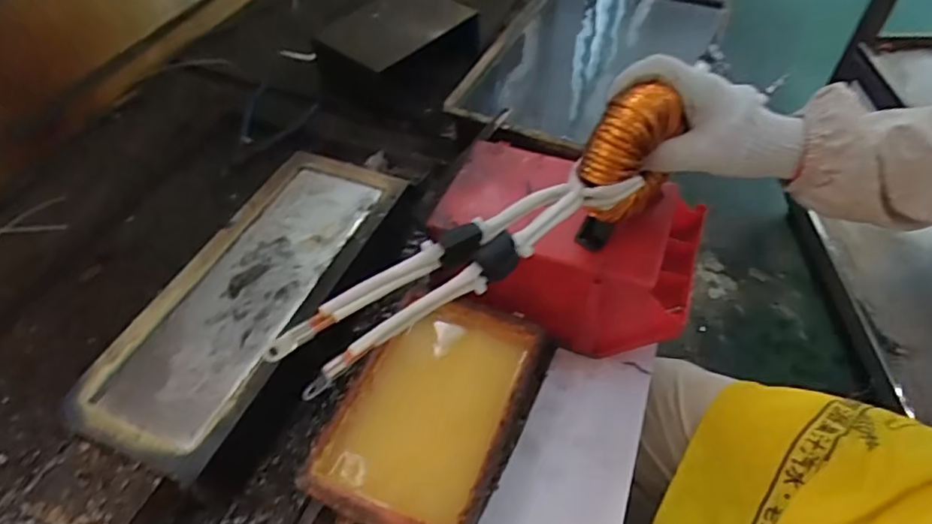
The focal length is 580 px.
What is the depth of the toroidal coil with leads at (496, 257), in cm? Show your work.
Opposite edges: (301, 394), (685, 120)
Physical size ≈ 33.3 cm
Size in pixels = sqrt((685 - 301)^2 + (394 - 120)^2) = 472 px
Distance from the camera = focal length * physical size / size in pixels = 580 * 33.3 / 472 = 40.9 cm
